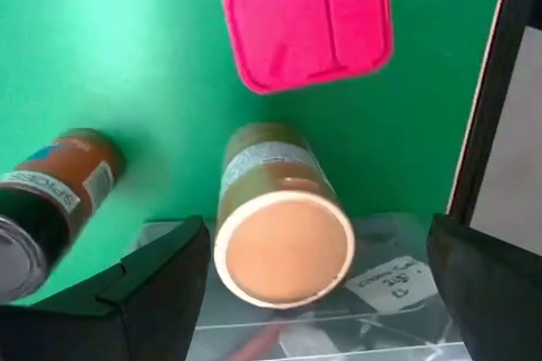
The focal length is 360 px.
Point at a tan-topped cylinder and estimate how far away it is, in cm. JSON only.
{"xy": [284, 244], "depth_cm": 13.8}
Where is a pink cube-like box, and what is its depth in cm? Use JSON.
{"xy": [309, 23], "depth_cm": 13.9}
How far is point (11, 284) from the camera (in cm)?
14.1
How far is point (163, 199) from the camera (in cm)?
25.1
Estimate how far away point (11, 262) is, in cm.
13.8
